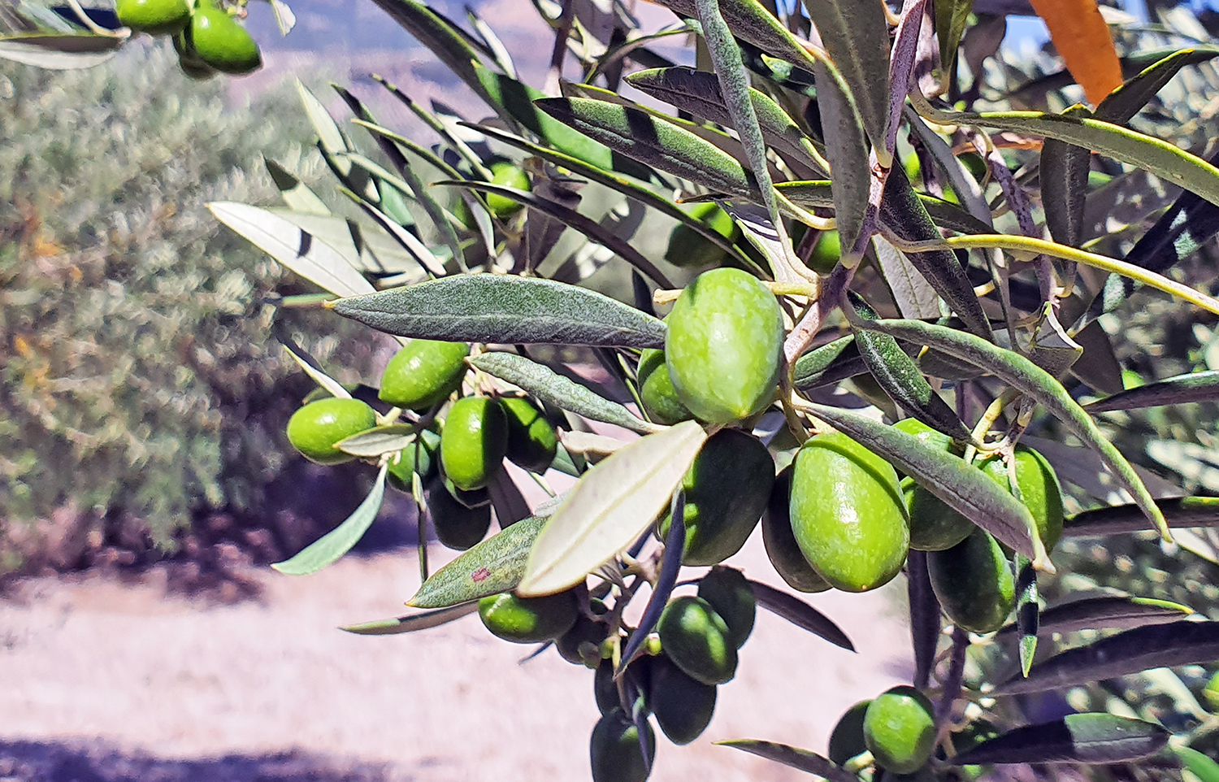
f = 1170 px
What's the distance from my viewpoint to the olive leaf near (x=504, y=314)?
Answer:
Approx. 178 millimeters.
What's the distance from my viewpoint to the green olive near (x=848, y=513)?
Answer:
Approx. 183 millimeters.
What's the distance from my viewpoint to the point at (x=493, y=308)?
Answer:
Approx. 178 millimeters.
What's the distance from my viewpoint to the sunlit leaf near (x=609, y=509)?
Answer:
Approx. 157 millimeters.
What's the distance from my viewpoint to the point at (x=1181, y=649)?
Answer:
Approx. 247 millimeters.
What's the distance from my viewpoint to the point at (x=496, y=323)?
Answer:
Approx. 178 millimeters.
